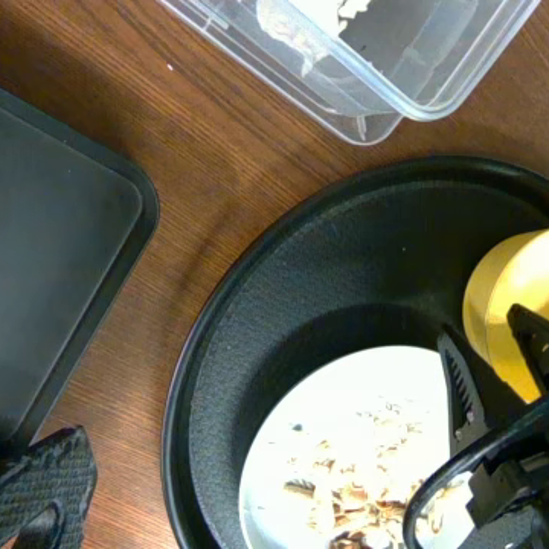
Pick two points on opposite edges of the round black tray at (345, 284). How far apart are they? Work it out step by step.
Real size ≈ 29.1 cm
Edges: (161, 474), (503, 163)
Apparent size = √((503 − 161)² + (474 − 163)²) = 462 px
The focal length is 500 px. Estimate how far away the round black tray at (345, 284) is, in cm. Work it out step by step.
Depth = focal length × real size ÷ apparent size = 500 × 29.1 ÷ 462 = 31.5 cm
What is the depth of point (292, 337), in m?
0.31
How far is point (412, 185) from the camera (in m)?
0.32
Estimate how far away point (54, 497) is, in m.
0.08
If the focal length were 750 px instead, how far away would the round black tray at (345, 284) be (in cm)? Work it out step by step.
Depth = focal length × real size ÷ apparent size = 750 × 29.1 ÷ 462 = 47.2 cm
